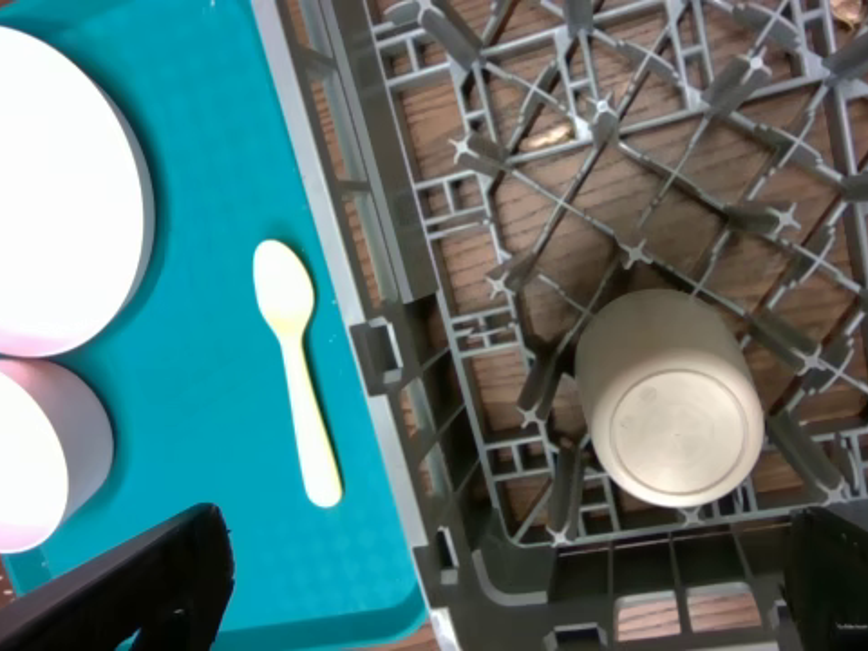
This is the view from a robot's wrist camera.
**Would getting the grey dish rack located at (534, 563) to the cup located at (675, 416) involve moving it closer to the camera or farther from the camera?**
Closer

**If the yellow spoon located at (284, 292) were picked up and set down at the grey dish rack located at (534, 563), which way would it have moved across the image: left or right?**
Right

**quick one: gripper goes right, does it move away from the cup located at (675, 416)?**
No

**Moving the cup located at (675, 416) toward the yellow spoon located at (284, 292): up or down, as seen in the picture?**
Up

**To be placed on the grey dish rack located at (534, 563), does the cup located at (675, 416) have to go down or up in the frame?**
Down

